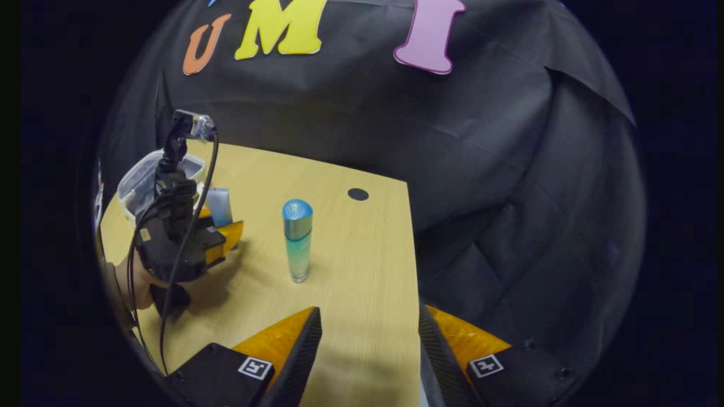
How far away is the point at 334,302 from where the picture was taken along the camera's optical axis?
346 mm

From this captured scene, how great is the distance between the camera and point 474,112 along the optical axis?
1.979 ft

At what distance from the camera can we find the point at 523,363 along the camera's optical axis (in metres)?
0.056

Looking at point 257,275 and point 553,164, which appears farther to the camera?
point 553,164

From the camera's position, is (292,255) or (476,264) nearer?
(292,255)

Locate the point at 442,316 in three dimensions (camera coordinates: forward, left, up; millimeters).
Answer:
(121, -49, -75)

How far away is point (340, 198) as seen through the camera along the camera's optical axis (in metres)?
0.591

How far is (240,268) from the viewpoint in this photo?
1.167 feet

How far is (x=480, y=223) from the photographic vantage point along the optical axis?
0.825 metres

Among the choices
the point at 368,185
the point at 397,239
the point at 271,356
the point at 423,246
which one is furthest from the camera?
the point at 423,246

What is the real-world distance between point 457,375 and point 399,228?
0.478 meters

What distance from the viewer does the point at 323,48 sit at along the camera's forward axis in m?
0.543

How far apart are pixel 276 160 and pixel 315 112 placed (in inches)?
8.14

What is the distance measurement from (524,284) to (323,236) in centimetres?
70.4

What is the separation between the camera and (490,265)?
0.806 meters

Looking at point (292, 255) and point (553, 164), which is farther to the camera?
point (553, 164)

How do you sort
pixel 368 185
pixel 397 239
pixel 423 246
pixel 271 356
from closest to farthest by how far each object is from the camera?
pixel 271 356 < pixel 397 239 < pixel 368 185 < pixel 423 246

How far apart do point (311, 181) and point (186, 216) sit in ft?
1.399

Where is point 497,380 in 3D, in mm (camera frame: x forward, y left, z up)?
(51, -50, -71)

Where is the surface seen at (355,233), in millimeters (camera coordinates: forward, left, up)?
(494, 12, -71)

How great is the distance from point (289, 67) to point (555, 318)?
120.8 cm

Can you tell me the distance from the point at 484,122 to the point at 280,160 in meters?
0.633

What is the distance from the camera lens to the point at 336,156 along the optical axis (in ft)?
2.431
